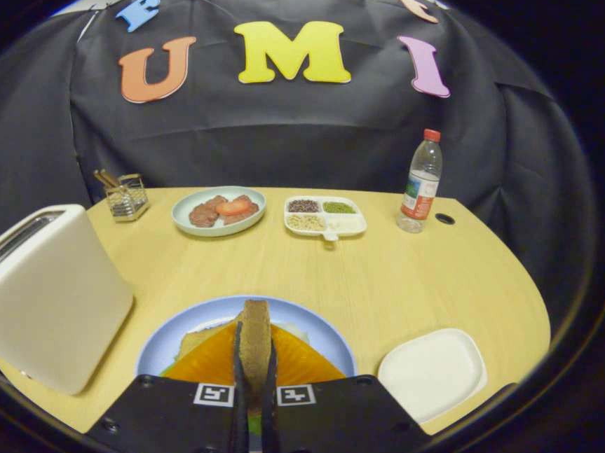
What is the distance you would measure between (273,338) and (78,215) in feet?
0.685

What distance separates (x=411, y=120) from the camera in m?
0.611

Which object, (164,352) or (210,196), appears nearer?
(164,352)

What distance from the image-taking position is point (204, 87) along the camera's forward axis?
52.7cm

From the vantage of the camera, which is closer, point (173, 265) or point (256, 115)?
point (173, 265)

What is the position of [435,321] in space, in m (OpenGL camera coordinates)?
(0.182, -0.137, -0.230)

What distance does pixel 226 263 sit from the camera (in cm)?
32.4

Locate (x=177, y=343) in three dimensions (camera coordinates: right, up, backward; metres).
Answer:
(-0.120, -0.138, -0.172)

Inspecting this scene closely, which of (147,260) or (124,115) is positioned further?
(124,115)

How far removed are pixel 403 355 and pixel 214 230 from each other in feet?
1.166

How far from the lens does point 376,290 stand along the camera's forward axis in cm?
28.8

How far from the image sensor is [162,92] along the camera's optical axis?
50.6cm

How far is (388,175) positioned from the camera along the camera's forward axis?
72.3 cm

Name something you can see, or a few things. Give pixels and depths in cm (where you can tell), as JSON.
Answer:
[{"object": "blue plate", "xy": [330, 345], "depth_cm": 18.7}, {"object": "water bottle", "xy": [420, 183]}, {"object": "white toaster", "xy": [45, 300]}, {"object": "white tray", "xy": [431, 373]}, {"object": "pale bread slice", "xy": [193, 336]}]

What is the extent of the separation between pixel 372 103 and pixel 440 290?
0.628m

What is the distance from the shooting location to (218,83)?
530 millimetres

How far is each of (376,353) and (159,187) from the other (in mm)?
822

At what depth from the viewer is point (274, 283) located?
0.292 metres
